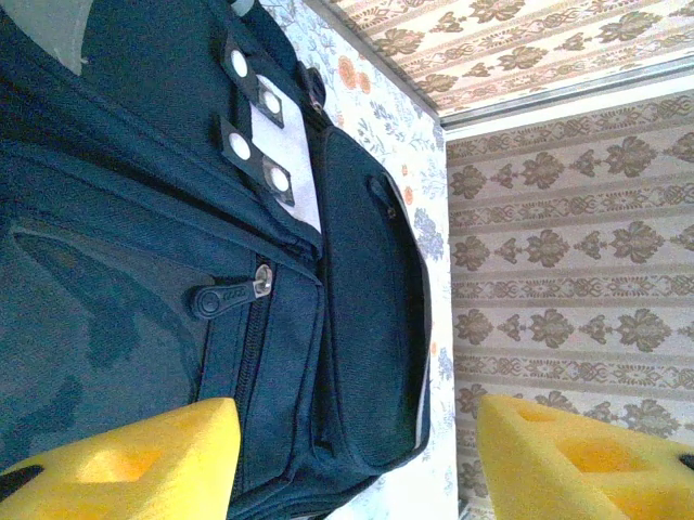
(1) Which object lies further away from the lens, point (127, 322) or point (261, 389)?
Solution: point (261, 389)
(2) Which object lies further away from the lens, point (409, 27) or point (249, 76)?
Solution: point (409, 27)
(3) Which object lies further away from the lens, point (403, 48) or point (614, 264)?
Solution: point (614, 264)
(4) depth from camera for point (394, 50)
Report lengths in cm. Number only.
Solution: 60.6
(5) So how far is point (394, 50) from point (261, 389), in cm? Number only.
Solution: 55.7
